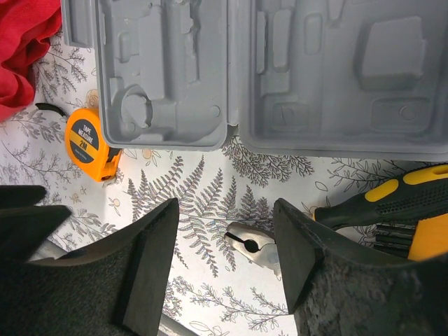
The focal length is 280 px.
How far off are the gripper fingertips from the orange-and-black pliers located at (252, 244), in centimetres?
5.7 centimeters.
